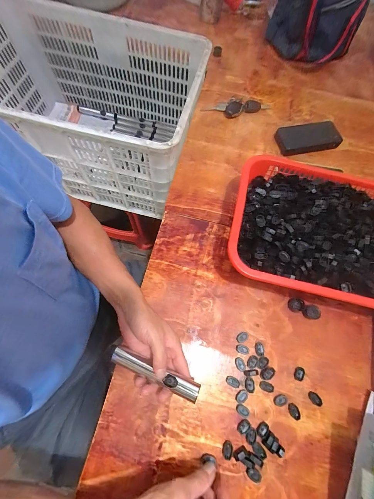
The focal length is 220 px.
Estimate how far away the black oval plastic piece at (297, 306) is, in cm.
42.4
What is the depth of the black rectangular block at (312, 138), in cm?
55.2
